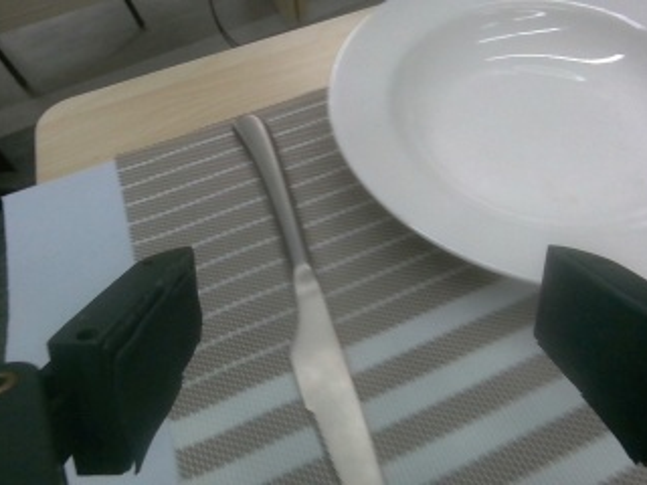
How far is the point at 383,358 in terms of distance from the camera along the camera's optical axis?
17.7cm

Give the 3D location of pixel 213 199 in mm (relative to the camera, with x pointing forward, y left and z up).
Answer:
(226, 57, 22)

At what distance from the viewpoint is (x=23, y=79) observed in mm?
1272

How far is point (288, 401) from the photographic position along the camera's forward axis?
6.74 inches

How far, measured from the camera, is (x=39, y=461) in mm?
47

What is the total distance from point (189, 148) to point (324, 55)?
0.131 meters

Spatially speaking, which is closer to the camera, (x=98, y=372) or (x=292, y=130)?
(x=98, y=372)

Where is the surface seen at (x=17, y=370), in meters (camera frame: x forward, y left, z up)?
(0.062, 0.043, -0.018)

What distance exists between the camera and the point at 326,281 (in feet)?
0.647

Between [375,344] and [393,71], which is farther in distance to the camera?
[393,71]

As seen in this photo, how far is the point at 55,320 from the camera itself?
7.86 inches

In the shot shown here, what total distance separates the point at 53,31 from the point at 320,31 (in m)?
1.429

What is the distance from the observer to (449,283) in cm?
19.1

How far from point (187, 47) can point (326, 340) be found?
132.2 cm

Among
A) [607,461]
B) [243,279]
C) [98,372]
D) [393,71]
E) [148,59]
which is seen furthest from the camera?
[148,59]

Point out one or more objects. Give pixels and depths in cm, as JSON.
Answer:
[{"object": "striped mat", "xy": [423, 372], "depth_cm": 17.3}, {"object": "white plate", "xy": [552, 132], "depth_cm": 22.2}, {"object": "knife", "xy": [316, 334], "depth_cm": 18.4}]

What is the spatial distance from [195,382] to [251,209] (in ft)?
0.285

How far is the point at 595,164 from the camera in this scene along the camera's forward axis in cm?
21.0
